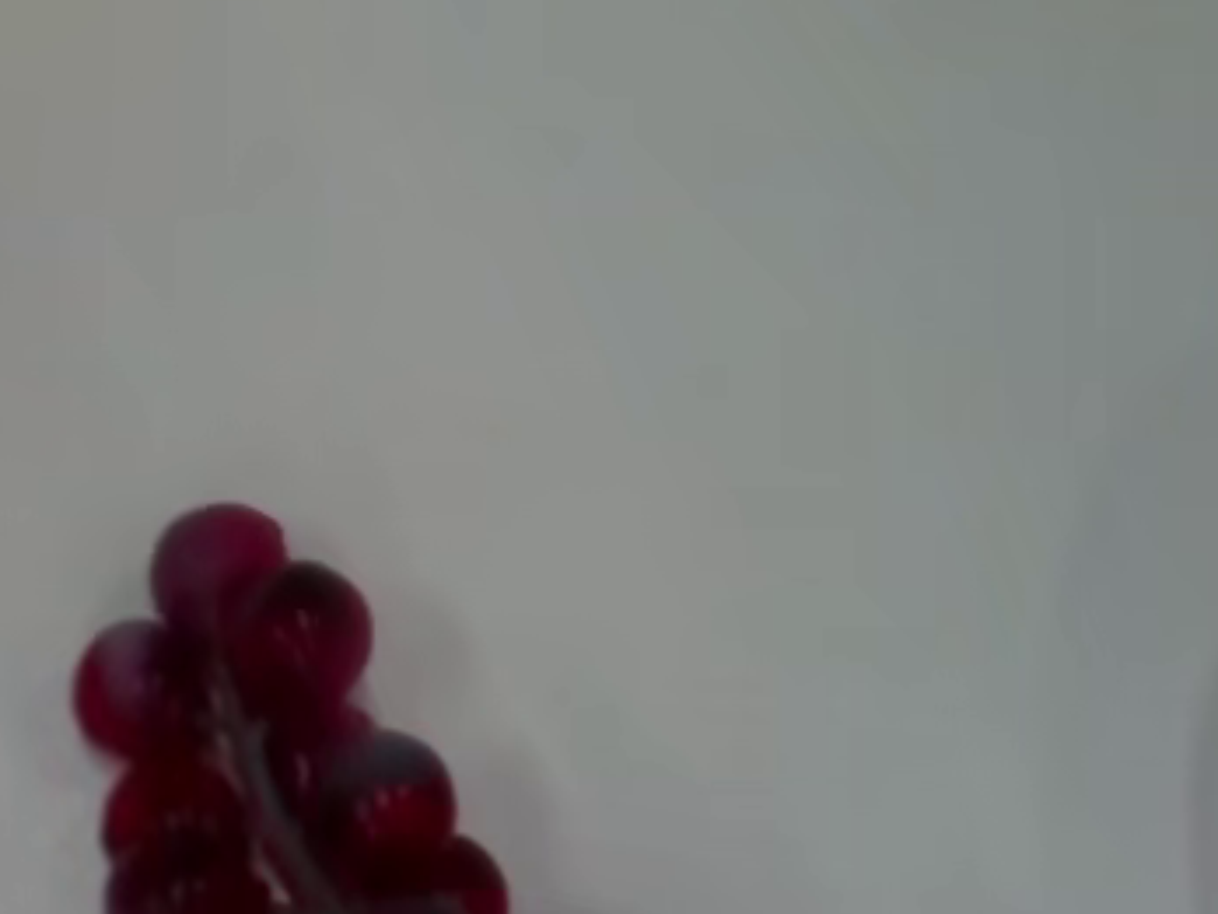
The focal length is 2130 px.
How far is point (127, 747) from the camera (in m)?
0.247
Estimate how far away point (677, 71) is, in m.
0.303
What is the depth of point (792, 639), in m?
0.276
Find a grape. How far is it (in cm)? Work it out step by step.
Pixel: (218, 555)
Edge pixels: (161, 612), (255, 513)
Size in pixels = sqrt((255 - 161)^2 + (612 - 513)^2) = 137 px
Actual size ≈ 1.6 cm
Depth = focal length * actual size / size in pixels = 2130 * 1.6 / 137 = 24.9 cm
